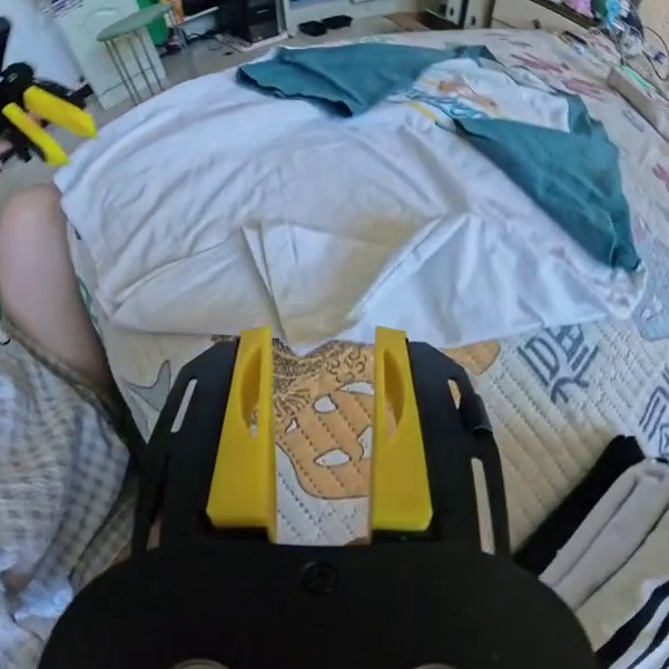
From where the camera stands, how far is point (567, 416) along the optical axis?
6.80 inches

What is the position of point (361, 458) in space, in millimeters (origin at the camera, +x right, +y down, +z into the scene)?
(16, 71, 172)

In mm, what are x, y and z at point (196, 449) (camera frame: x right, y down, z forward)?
(-34, 28, 70)

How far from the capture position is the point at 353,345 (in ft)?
0.64

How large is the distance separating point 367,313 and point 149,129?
30.8 centimetres

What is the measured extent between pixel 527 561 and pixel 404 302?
184 millimetres

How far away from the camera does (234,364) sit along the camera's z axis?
94mm

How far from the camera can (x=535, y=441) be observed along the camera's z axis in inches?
6.69

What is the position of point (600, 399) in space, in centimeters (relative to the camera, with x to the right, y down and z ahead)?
(19.0, 4.5, 17.4)

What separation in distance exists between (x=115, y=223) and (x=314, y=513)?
0.933ft

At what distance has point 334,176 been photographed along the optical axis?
246mm

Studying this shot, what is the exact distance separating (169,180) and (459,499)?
1.001 feet

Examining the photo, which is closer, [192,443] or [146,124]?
[192,443]

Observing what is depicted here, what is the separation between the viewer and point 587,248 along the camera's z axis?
0.21 metres

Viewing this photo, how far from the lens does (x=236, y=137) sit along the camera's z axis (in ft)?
0.86

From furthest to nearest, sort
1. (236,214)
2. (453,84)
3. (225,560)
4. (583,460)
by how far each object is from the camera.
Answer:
(453,84)
(236,214)
(583,460)
(225,560)

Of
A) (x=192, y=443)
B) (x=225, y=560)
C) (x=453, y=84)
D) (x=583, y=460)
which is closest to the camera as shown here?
(x=225, y=560)

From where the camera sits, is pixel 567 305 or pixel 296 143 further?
pixel 296 143

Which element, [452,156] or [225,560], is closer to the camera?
[225,560]

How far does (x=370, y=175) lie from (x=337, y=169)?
0.093ft

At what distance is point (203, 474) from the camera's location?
6.4 cm

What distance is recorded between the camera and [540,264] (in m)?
0.21

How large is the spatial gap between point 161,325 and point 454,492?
0.686 ft
